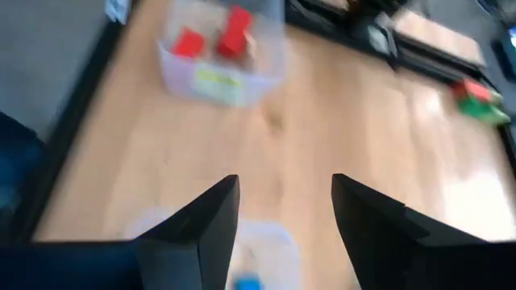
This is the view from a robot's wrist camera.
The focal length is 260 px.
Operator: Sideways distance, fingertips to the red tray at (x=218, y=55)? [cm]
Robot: left: 6.6
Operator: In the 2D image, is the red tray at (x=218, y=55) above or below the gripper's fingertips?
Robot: above
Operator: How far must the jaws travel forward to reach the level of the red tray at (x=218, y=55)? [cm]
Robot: 28.6
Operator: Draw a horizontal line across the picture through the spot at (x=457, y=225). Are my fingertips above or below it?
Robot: above
